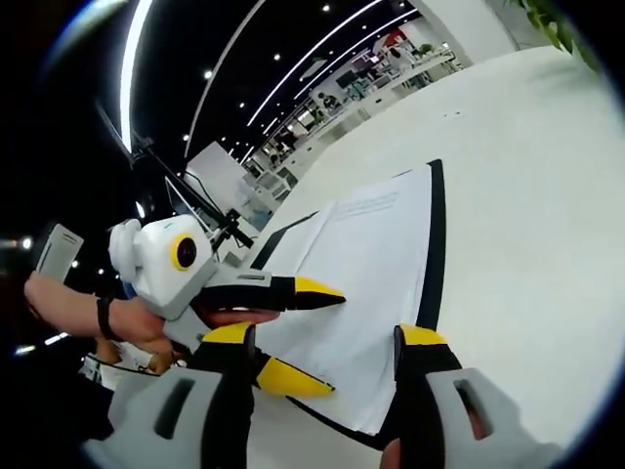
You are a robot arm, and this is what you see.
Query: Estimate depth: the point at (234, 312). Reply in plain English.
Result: 18.8 cm, roughly.
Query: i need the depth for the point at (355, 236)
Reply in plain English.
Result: 24.9 cm or so.
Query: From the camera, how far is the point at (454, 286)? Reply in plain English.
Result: The depth is 12.4 cm.
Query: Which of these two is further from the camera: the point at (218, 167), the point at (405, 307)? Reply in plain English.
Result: My answer is the point at (218, 167).
